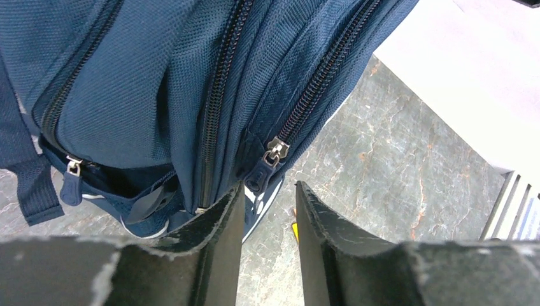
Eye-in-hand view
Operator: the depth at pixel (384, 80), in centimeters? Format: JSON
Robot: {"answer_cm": 63.4}
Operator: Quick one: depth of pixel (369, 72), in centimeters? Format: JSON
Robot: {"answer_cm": 62.9}
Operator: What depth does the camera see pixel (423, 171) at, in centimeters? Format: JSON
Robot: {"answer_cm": 54.8}
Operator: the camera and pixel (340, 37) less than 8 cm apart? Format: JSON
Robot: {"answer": false}
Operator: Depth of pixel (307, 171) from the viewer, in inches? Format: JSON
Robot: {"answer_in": 18.5}
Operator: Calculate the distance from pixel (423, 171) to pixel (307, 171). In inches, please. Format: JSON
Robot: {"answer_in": 10.0}
